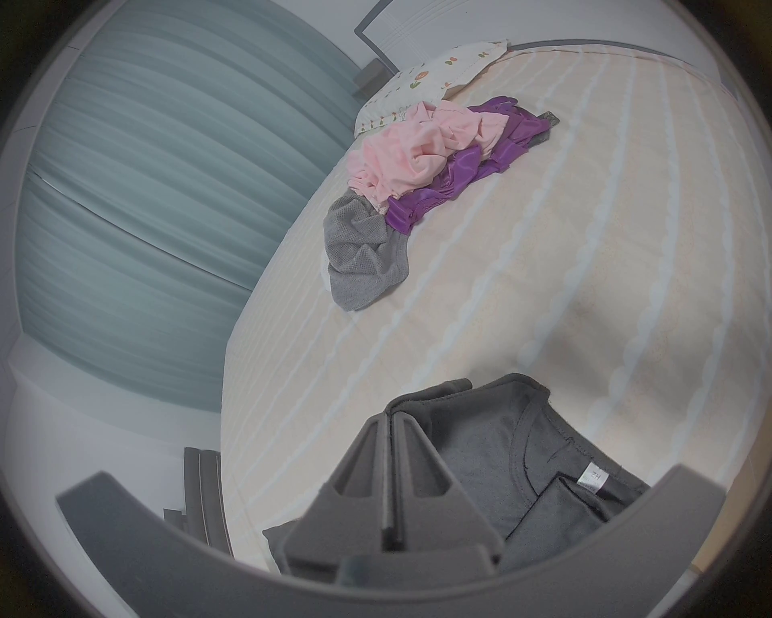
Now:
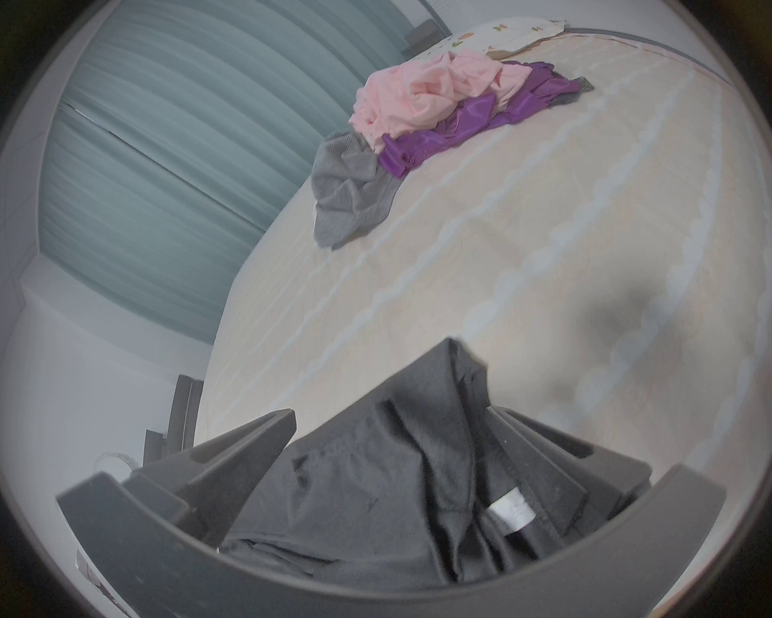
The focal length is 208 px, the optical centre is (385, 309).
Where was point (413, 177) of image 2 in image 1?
[420, 232]
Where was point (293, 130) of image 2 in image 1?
[264, 187]
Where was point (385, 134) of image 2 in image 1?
[390, 197]
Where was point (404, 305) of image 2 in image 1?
[460, 357]
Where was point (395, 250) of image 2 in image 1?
[431, 307]
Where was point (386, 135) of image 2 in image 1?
[391, 197]
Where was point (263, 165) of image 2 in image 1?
[240, 225]
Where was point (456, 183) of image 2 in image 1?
[468, 237]
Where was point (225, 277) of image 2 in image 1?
[218, 342]
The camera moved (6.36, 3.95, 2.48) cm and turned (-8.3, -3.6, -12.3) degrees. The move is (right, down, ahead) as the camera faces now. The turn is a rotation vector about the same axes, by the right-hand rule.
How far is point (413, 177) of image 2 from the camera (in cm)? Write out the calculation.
Same point in image 1: (420, 232)
Lens distortion: too large to triangulate
Depth ~ 26.2 cm
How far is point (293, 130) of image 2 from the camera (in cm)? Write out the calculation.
Same point in image 1: (264, 187)
Lens distortion: too large to triangulate
Depth ~ 95.3 cm
